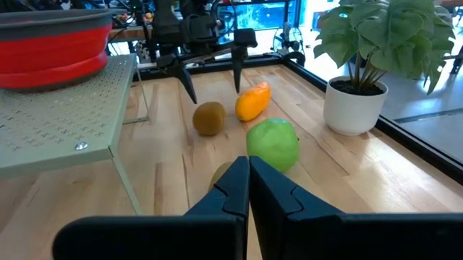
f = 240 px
The kiwi at x=208, y=117 is approximately 2 inches in width.
Looking through the camera, the kiwi at x=208, y=117 is about 17 inches away.
